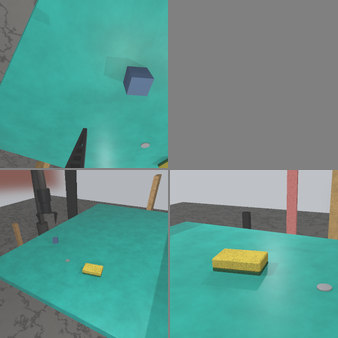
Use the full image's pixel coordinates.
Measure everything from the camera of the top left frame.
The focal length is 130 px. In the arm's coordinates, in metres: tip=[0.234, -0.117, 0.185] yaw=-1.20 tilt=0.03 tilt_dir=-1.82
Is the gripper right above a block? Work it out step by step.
Block: pixel (137, 80)
Spot straight below the gripper: (117, 66)
Error right in the picture ≈ 0.025 m
Error up in the picture ≈ -0.004 m
Picture right, in the arm's axes = (cos(yaw), sin(yaw)) = (cos(-1.20), sin(-1.20)) = (0.362, -0.932)
Picture up, in the arm's axes = (-sin(yaw), cos(yaw)) = (0.932, 0.362)
Move = error right × picture right + error up × picture up = 0.025 × (0.362, -0.932) + (-0.004) × (0.932, 0.362) = (0.005, -0.025) m
Goal = tip + move = (0.234, -0.117) + (0.005, -0.025) = (0.239, -0.142) m
Length of the move = √(0.005² + (-0.025)²) = 0.025 m
Lined up (within 0.02 m)? 0.025 ≥ 0.02, so no
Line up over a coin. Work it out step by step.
Coin: pixel (145, 145)
Spot straight below the gripper: (117, 66)
Error right in the picture ≈ 0.100 m
Error up in the picture ≈ -0.225 m
Picture right, in the arm's axes = (cos(yaw), sin(yaw)) = (cos(-1.20), sin(-1.20)) = (0.362, -0.932)
Picture up, in the arm's axes = (-sin(yaw), cos(yaw)) = (0.932, 0.362)
Move = error right × picture right + error up × picture up = 0.100 × (0.362, -0.932) + (-0.225) × (0.932, 0.362) = (-0.174, -0.175) m
Goal = tip + move = (0.234, -0.117) + (-0.174, -0.175) = (0.060, -0.292) m
Length of the move = √((-0.174)² + (-0.175)²) = 0.247 m
Lined up to begin with (within 0.02 m)? 0.247 ≥ 0.02, so no
